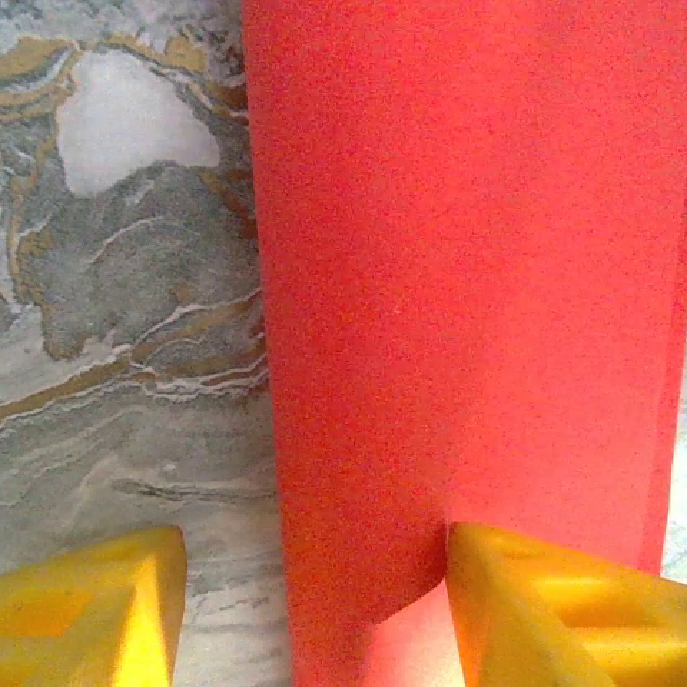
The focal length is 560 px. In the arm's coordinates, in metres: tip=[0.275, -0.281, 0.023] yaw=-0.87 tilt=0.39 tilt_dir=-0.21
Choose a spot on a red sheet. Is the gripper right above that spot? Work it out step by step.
Red sheet: pixel (478, 171)
Where the gripper would land: (303, 536)
Error right in the picture ≈ 0.030 m
Error up in the picture ≈ 0.062 m
Picture right, in the arm's axes = (cos(yaw), sin(yaw)) = (cos(-0.87), sin(-0.87)) = (0.645, -0.764)
Picture up, in the arm's axes = (-sin(yaw), cos(yaw)) = (0.764, 0.645)
Move = error right × picture right + error up × picture up = 0.030 × (0.645, -0.764) + 0.062 × (0.764, 0.645) = (0.067, 0.017) m
Goal = tip + move = (0.275, -0.281) + (0.067, 0.017) = (0.342, -0.264) m
Distance to move = √(0.067² + 0.017²) = 0.069 m
Lined up (within 0.02 m)? 0.069 ≥ 0.02, so no
